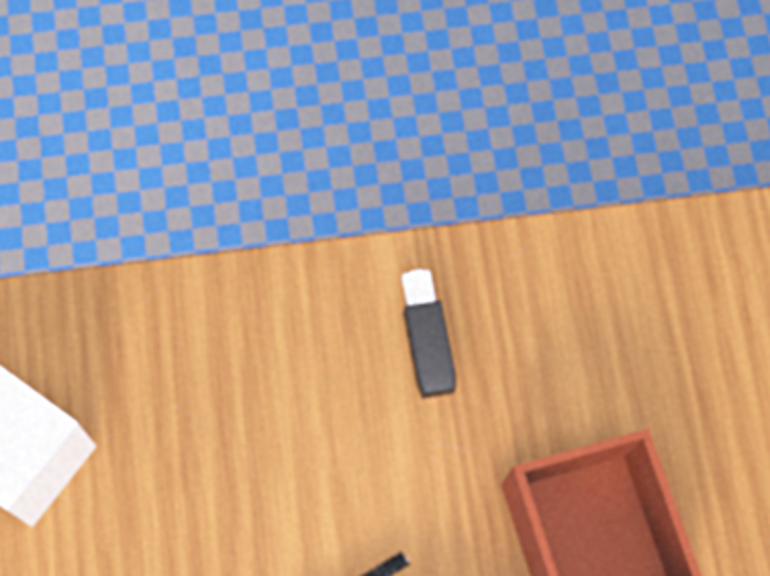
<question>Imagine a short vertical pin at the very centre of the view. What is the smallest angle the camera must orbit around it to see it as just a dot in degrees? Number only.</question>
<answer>20</answer>
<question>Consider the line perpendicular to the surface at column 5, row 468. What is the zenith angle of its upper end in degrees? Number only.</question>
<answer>0</answer>
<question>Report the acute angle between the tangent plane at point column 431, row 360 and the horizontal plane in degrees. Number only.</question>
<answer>0</answer>
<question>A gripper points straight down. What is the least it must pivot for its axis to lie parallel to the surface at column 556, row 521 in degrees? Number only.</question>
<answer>90</answer>
